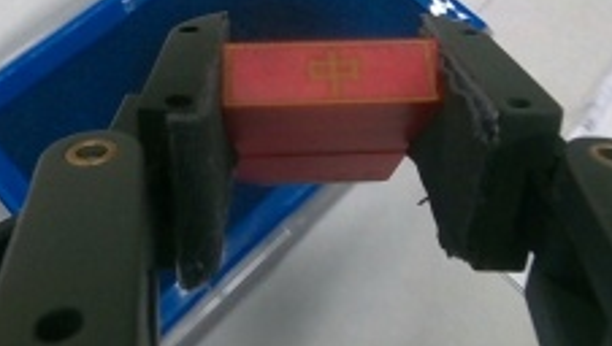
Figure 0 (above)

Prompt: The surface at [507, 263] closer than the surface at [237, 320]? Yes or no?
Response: yes

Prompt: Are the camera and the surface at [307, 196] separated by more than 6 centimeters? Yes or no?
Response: yes

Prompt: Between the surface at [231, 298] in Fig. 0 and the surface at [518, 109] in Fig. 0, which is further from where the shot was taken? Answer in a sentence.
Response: Given the surface at [518, 109] in Fig. 0 and the surface at [231, 298] in Fig. 0, the farther one from the lens is the surface at [231, 298] in Fig. 0.

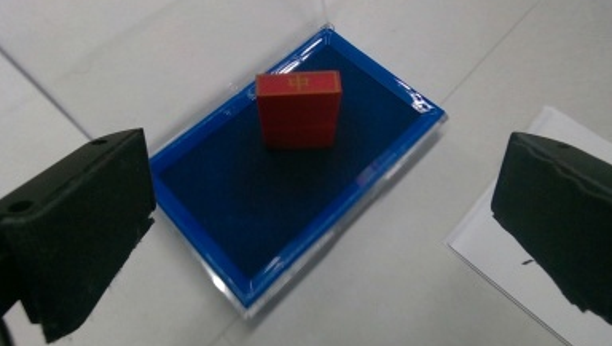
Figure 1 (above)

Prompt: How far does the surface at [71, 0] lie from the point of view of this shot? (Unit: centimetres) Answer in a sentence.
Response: From the look of it, the surface at [71, 0] is 23.2 centimeters from the camera.

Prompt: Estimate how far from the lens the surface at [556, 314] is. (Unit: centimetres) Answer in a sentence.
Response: The camera sees the surface at [556, 314] at a depth of 15.1 centimeters.

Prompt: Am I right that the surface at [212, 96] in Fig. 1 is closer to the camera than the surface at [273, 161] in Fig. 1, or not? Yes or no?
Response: no

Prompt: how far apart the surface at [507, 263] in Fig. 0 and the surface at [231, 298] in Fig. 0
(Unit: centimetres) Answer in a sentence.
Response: The vector from the surface at [507, 263] in Fig. 0 to the surface at [231, 298] in Fig. 0 has a length of 8.6 centimeters.

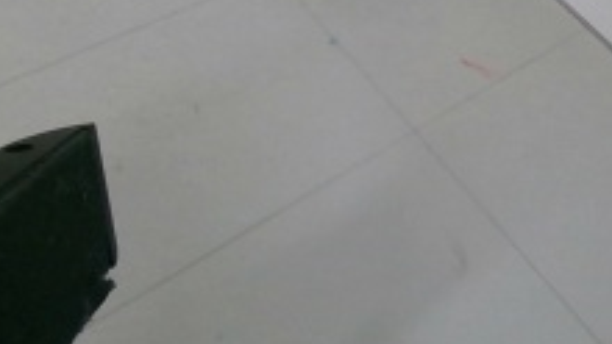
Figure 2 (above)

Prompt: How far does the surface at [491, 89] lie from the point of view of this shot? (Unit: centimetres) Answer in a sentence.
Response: The range from the camera to the surface at [491, 89] is 23.0 centimeters.

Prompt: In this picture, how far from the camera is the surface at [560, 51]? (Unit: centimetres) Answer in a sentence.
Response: In this image, the depth of the surface at [560, 51] is roughly 24.3 centimeters.

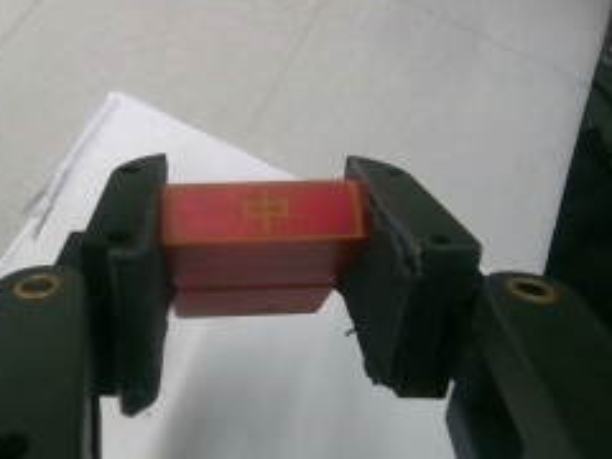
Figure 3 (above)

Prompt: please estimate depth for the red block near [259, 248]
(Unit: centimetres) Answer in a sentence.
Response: From the viewpoint of this photo, the red block near [259, 248] is 9.7 centimeters away.

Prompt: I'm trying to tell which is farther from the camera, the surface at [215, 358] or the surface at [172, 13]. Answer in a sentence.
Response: Comparing the surface at [172, 13] and the surface at [215, 358], the more distant object is the surface at [172, 13].

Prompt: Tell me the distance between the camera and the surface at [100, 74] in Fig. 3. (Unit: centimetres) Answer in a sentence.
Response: The distance from the camera to the surface at [100, 74] in Fig. 3 comes out to 18.6 centimeters.

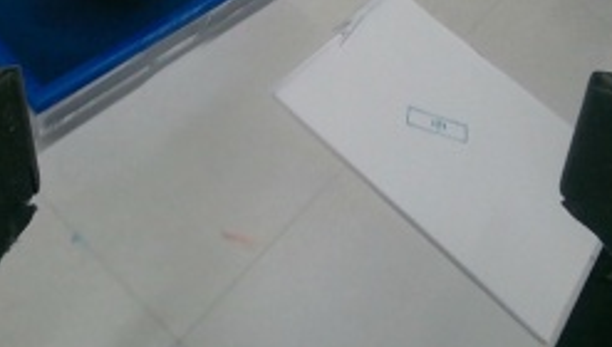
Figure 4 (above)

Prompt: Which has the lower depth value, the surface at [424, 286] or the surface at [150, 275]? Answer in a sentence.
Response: Of the surface at [150, 275] and the surface at [424, 286], the one nearer the lens is the surface at [150, 275].

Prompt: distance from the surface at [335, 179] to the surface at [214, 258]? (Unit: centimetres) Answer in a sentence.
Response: The straight-line distance between the surface at [335, 179] and the surface at [214, 258] is 6.1 centimeters.

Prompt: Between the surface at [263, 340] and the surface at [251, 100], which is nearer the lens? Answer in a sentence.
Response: Of the two, the surface at [251, 100] and the surface at [263, 340], the one nearest the camera is the surface at [263, 340].

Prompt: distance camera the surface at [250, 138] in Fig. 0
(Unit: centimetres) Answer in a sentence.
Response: The surface at [250, 138] in Fig. 0 lies at roughly 10.2 centimeters from the camera.

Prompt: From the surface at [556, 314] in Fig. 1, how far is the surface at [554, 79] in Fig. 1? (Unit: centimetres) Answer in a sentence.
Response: The vector from the surface at [556, 314] in Fig. 1 to the surface at [554, 79] in Fig. 1 has a length of 13.5 centimeters.

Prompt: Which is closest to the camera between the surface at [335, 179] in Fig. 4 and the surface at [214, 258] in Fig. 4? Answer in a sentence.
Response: Of the surface at [335, 179] in Fig. 4 and the surface at [214, 258] in Fig. 4, the one in front from the camera's view is the surface at [214, 258] in Fig. 4.

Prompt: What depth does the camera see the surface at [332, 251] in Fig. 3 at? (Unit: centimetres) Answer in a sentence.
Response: The surface at [332, 251] in Fig. 3 appears at a camera distance of 10.2 centimeters.

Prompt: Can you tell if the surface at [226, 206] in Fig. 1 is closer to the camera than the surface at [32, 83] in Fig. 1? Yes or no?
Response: yes

